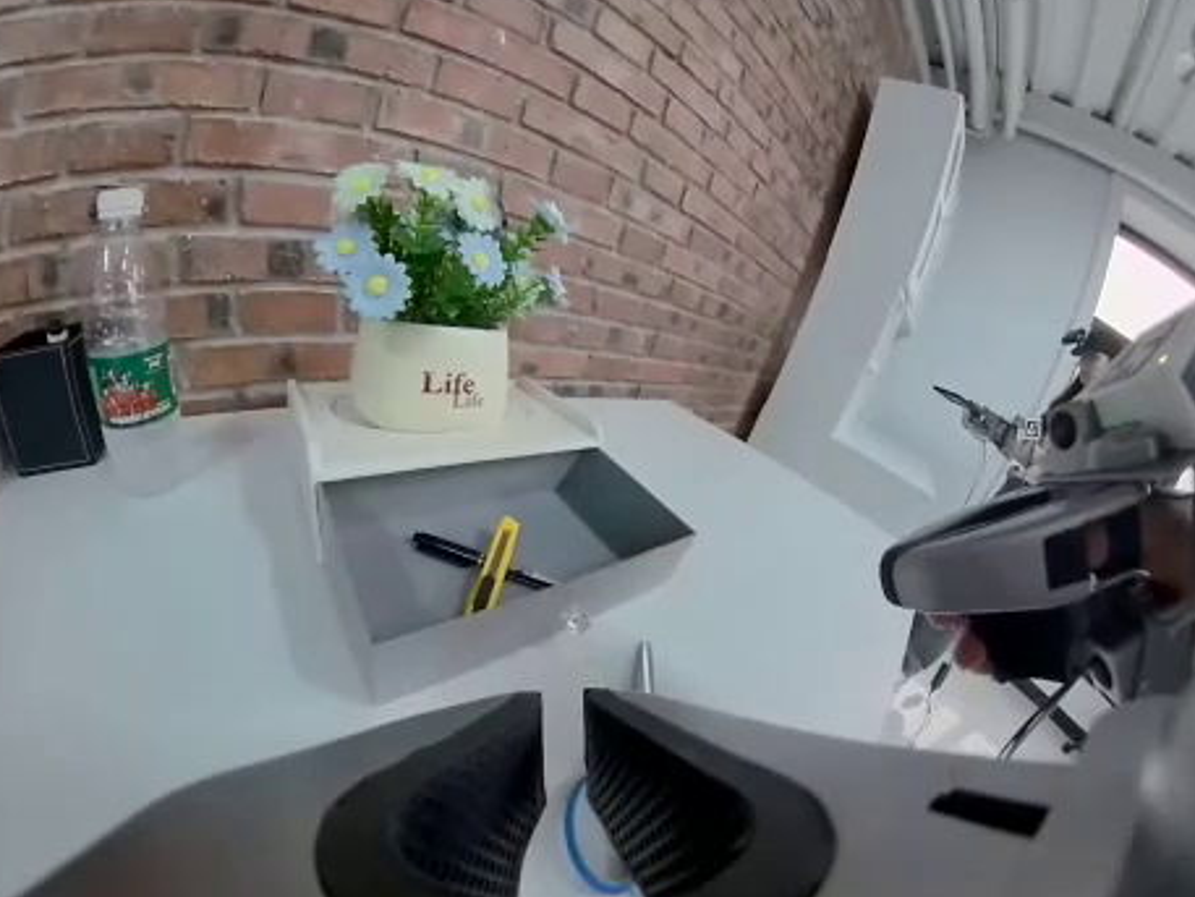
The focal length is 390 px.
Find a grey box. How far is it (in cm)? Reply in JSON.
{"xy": [589, 526], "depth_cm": 35.0}
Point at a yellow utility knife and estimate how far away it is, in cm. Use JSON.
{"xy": [490, 579], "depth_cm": 25.2}
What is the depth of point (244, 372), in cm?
37.6
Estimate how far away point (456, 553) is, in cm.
26.7
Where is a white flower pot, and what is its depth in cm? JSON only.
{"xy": [417, 380], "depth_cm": 25.8}
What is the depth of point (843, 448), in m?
1.049
